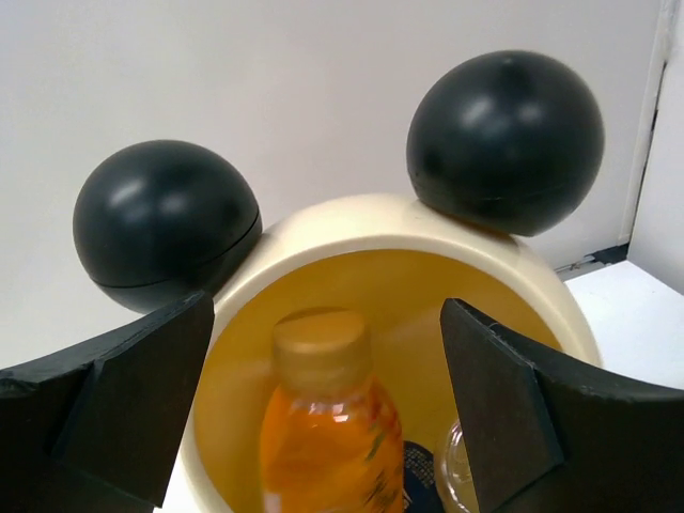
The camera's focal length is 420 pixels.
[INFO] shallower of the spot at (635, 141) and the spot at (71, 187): The spot at (71, 187)
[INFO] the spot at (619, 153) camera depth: 54.9 cm
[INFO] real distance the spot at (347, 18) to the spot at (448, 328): 37.0 cm
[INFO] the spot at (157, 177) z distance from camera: 14.9 cm
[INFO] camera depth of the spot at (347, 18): 40.6 cm
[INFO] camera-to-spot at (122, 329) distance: 10.7 cm
